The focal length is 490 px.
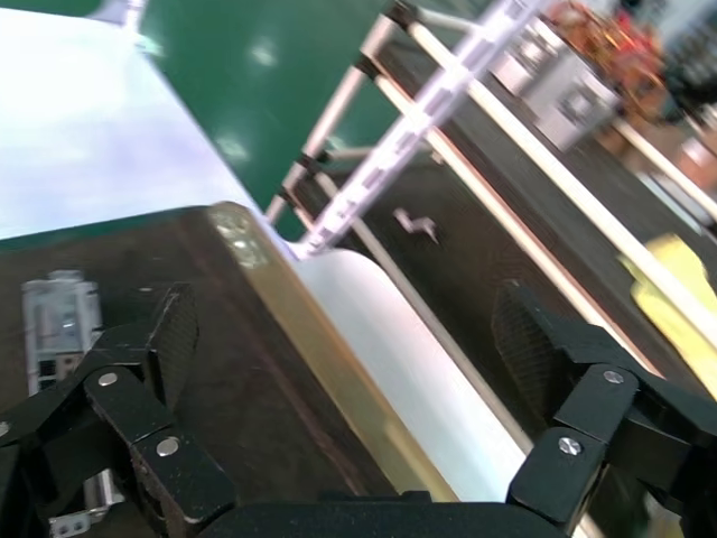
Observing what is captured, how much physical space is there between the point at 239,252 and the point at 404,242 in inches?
36.06

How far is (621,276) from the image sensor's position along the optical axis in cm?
84.3

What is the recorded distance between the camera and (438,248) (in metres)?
1.329

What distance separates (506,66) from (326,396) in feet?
3.770

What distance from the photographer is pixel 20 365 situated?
246 millimetres

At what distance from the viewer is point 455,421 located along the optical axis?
0.449 meters

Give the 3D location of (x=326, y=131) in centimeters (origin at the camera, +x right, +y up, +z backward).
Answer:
(-7.9, 32.9, -117.0)

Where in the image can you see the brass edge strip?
(310, 348)

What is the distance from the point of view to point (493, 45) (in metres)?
0.401

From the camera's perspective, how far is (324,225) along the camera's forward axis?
0.536 m

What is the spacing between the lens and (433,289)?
120.4 cm

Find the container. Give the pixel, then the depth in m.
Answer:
(59, 319), 0.260 m

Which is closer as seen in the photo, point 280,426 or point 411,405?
point 280,426

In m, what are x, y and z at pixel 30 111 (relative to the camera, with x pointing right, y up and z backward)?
(-0.340, 0.164, -0.476)

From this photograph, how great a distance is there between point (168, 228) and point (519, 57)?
112.8 cm

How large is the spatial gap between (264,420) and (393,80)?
32.31 inches

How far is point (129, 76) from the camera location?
0.615m

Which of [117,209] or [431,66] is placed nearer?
[117,209]

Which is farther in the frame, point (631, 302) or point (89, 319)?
point (631, 302)
